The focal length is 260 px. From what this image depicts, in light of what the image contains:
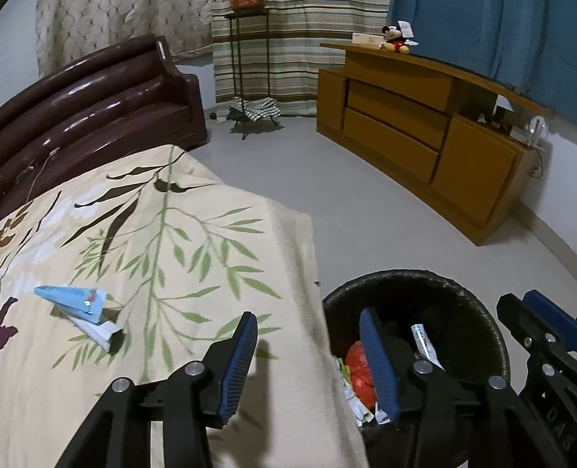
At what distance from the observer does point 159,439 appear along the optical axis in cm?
8.9

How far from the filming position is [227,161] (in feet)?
5.084

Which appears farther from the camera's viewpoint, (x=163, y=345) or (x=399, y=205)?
(x=399, y=205)

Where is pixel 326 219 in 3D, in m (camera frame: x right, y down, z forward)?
(0.161, -0.065, 1.119)

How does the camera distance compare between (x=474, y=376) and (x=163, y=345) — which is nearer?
(x=163, y=345)

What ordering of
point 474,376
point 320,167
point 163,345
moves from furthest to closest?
1. point 320,167
2. point 474,376
3. point 163,345

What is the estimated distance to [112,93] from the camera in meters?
1.471

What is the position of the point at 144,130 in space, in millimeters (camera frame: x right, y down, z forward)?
(-901, -656, 1365)

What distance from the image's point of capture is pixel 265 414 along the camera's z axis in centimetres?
10.3

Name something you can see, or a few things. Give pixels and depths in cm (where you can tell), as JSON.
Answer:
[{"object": "black bin", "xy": [466, 308], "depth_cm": 25.4}, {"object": "plant stand", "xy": [241, 80], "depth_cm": 167.7}, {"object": "plush toy", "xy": [396, 39], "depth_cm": 103.2}, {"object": "wooden cabinet", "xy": [424, 137], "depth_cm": 102.5}, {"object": "dark brown sofa", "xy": [87, 107]}]

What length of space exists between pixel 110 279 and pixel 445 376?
217mm

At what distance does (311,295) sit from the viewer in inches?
7.51

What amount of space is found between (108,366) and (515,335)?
23.5 centimetres

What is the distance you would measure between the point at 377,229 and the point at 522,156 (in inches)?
27.19

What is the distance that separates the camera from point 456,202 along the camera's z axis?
0.996m

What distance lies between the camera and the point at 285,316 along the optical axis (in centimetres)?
14.5

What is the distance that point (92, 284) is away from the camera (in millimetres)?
165

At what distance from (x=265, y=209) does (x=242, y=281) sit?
0.078 metres
